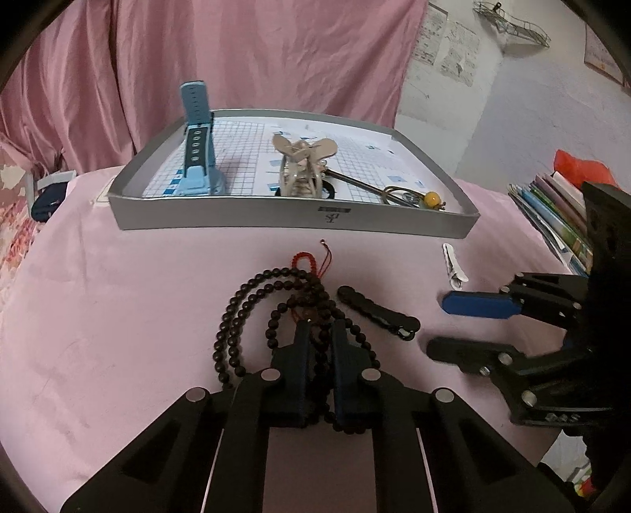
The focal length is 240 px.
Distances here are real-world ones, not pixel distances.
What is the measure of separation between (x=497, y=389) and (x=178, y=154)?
39.8cm

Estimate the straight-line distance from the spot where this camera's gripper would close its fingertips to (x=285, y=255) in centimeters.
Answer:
6.1

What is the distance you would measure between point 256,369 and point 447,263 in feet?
0.591

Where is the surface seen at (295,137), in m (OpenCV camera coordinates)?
(-0.031, -0.185, 0.315)

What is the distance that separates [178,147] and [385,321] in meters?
0.320

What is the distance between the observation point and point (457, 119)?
2.604ft

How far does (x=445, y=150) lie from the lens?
3.021 feet

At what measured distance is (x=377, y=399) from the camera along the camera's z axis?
6.8 centimetres

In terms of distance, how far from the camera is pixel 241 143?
0.277 metres

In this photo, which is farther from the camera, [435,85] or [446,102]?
[446,102]

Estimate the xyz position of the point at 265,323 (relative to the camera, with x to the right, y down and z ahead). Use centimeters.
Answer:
(-2.9, 3.2, 13.2)

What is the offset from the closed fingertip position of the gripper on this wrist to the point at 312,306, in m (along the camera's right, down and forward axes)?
(-0.003, -0.012, 0.010)

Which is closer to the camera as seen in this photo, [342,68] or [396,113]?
[342,68]

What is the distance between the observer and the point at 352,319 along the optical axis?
145mm

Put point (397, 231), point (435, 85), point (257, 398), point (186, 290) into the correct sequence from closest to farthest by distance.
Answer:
point (257, 398)
point (186, 290)
point (397, 231)
point (435, 85)

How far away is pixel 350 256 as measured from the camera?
18.0 cm

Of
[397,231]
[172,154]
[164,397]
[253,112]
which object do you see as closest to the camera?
[164,397]

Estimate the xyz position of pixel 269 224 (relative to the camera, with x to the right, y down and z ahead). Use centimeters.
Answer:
(-3.6, -3.2, 18.0)

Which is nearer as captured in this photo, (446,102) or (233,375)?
(233,375)

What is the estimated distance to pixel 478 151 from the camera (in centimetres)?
86.1

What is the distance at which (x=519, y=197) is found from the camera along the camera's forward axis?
374 millimetres

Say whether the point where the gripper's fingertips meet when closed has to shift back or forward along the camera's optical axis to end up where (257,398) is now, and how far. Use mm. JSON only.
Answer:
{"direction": "back", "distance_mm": 66}

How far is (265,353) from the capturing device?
0.121 metres

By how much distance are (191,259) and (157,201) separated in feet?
0.163

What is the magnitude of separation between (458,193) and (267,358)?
26.8cm

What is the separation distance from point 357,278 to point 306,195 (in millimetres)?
77

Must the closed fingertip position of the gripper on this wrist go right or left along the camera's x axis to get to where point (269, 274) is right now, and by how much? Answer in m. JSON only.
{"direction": "left", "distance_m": 0.030}
